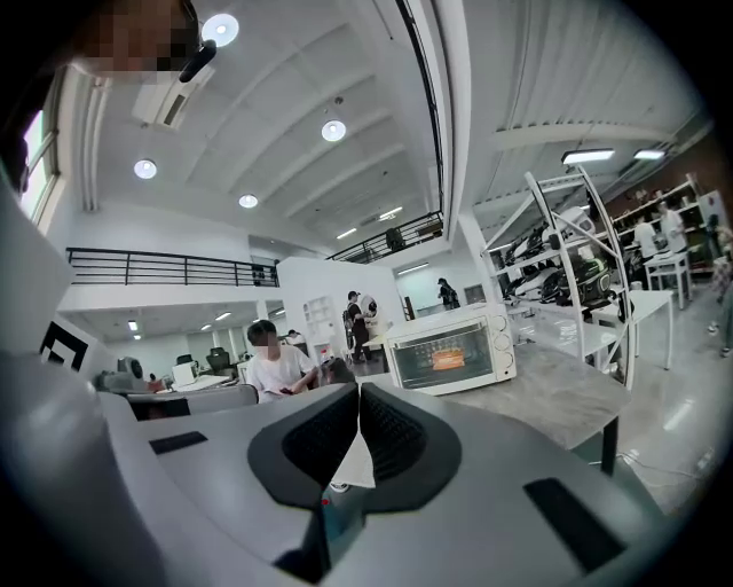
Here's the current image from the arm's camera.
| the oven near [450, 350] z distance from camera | 0.5 m. |
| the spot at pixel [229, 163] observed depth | 3.1 m. |
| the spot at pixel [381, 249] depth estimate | 5.6 m. |
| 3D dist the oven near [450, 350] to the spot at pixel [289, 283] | 5.2 m. |
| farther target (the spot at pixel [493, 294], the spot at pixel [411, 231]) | The spot at pixel [411, 231]. |
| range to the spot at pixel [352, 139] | 3.5 m. |
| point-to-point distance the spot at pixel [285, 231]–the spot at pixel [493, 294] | 6.4 m. |
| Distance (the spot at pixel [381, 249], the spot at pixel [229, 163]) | 5.1 m. |
